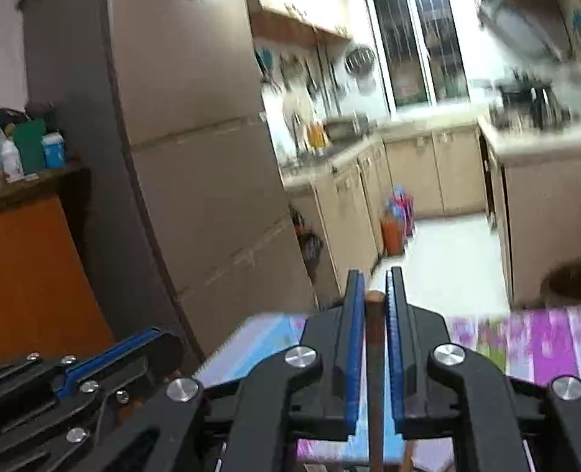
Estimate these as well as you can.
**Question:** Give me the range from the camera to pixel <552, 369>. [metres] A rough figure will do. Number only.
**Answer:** 0.38

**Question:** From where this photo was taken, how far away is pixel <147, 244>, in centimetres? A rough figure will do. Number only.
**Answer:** 89

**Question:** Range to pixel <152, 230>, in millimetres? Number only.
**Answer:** 850

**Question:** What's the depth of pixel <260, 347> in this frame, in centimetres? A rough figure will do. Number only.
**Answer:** 66

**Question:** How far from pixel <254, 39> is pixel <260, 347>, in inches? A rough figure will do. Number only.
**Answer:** 89

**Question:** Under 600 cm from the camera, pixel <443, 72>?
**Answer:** Yes.

